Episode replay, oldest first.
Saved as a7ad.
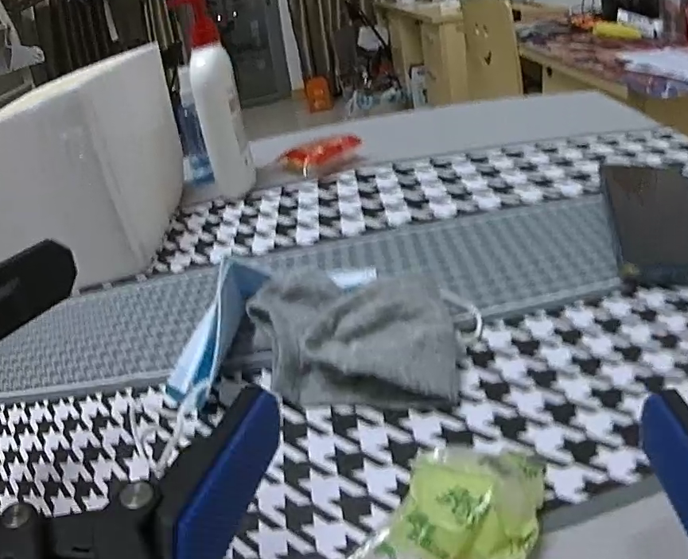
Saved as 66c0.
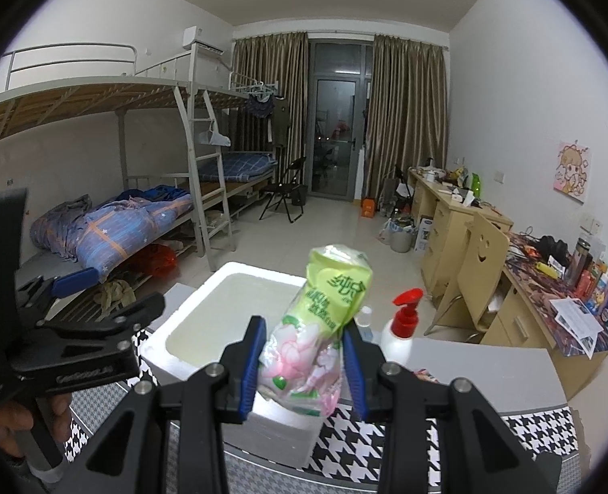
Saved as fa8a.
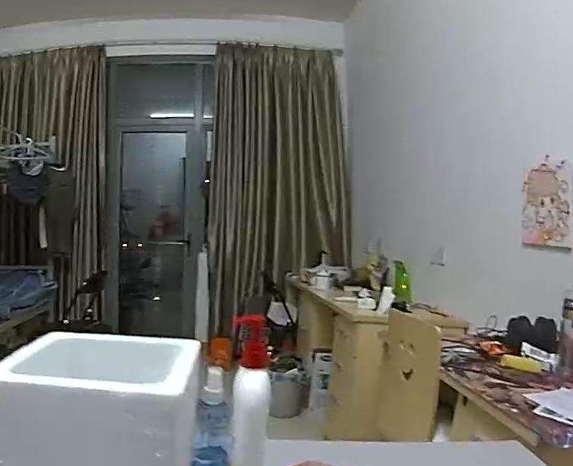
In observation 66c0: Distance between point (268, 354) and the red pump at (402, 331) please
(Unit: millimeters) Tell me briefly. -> approx 186 mm
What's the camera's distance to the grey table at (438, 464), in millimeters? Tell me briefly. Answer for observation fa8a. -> Depth: 568 mm.
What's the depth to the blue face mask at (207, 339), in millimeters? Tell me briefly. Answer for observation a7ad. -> Around 247 mm.
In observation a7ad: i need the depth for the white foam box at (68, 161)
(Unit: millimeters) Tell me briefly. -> 316 mm.
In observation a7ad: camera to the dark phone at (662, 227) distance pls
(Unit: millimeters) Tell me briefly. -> About 271 mm.
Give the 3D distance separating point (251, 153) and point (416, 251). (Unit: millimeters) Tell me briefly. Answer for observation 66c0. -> Estimated: 2656 mm.
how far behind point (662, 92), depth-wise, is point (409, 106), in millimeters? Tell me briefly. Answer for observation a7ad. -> It's 1997 mm farther away.
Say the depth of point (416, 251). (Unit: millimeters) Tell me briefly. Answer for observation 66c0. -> Its depth is about 2405 mm.
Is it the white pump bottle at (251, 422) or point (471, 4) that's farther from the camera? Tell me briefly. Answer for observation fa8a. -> My answer is point (471, 4).
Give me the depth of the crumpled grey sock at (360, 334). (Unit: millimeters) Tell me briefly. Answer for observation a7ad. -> It's 234 mm away.
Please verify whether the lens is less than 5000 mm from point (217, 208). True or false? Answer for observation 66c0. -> True.
